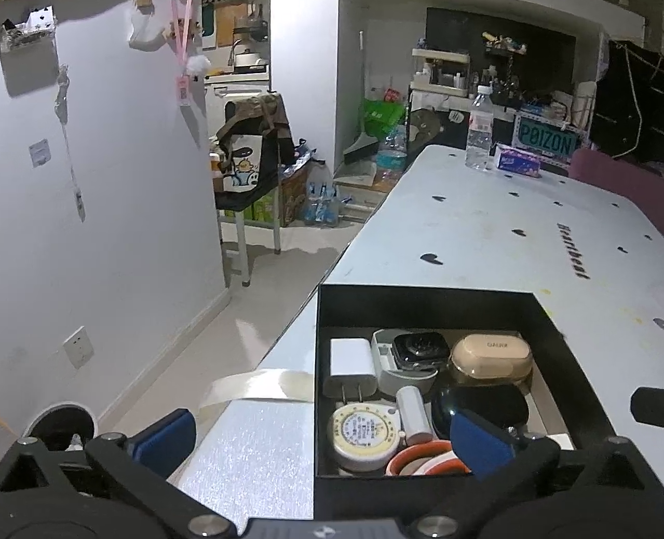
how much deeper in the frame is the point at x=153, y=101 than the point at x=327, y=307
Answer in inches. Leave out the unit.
26.0
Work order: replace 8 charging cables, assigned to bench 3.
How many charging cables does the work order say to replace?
8 charging cables
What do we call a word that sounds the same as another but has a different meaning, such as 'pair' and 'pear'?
It is called a homophone.
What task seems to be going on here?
Picking or sorting small items in a box
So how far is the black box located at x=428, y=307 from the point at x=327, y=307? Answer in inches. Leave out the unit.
3.4
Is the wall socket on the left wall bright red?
No, it's white.
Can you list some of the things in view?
Table, open box, white charger, tape measure, bottles, chair, wall socket
